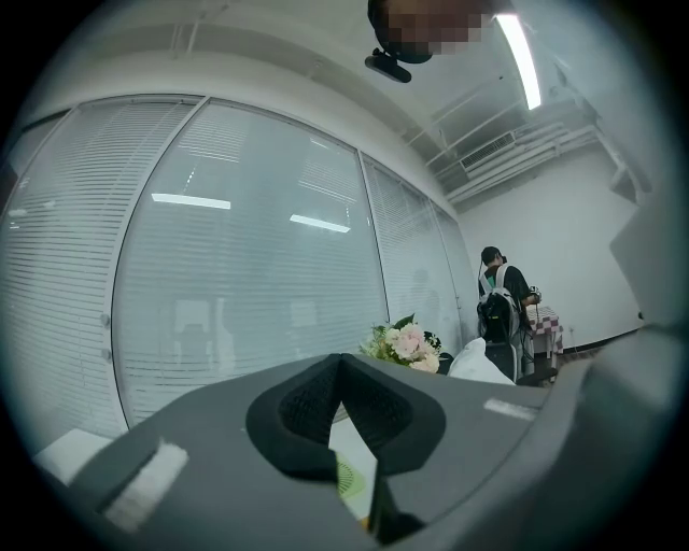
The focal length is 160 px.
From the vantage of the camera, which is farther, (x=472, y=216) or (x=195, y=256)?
(x=472, y=216)

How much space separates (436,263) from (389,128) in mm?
1915

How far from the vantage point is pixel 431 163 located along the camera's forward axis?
83.65 inches

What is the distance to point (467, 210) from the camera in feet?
7.47

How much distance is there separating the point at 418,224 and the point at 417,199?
0.36 m

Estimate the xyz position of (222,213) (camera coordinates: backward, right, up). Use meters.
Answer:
(-0.450, -0.412, 0.205)

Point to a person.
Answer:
[517,284]

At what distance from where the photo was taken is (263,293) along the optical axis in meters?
0.48

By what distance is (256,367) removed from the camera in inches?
16.10

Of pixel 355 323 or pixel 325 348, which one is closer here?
pixel 325 348

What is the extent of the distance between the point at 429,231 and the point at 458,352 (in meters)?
1.13

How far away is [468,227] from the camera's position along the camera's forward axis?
89.08 inches

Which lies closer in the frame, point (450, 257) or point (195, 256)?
point (195, 256)

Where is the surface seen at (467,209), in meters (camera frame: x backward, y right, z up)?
(-2.267, 2.079, 1.110)

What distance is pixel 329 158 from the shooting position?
2.760 ft

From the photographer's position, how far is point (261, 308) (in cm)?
46.5

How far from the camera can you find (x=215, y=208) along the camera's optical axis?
1.441ft

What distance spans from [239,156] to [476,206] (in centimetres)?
317.4
